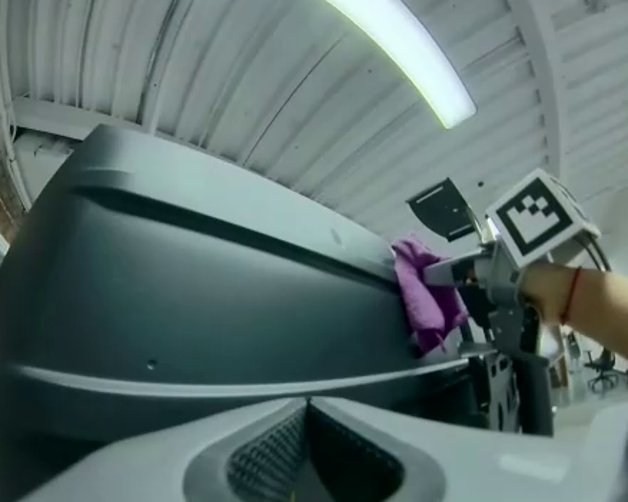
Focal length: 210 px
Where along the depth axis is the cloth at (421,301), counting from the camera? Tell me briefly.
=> Roughly 252 mm.
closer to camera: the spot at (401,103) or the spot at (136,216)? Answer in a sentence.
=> The spot at (136,216) is in front.
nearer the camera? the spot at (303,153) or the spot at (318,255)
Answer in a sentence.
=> The spot at (318,255) is closer to the camera.
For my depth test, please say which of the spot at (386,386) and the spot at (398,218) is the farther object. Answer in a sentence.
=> The spot at (398,218) is the more distant one.
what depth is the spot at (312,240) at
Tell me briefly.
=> 208 mm.
